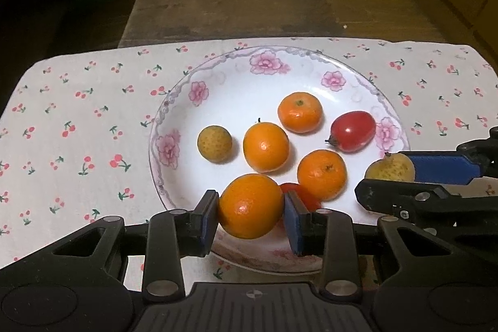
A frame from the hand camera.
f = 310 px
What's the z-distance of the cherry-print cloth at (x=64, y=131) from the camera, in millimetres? 240 mm
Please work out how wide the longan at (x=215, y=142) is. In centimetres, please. 2.5 cm
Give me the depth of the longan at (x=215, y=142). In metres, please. 0.212 m
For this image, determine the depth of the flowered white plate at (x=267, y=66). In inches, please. 10.5 in
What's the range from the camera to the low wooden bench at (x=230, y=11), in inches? 14.7 in
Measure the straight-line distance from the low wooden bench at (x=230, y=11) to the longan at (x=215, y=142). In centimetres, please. 22.8 cm
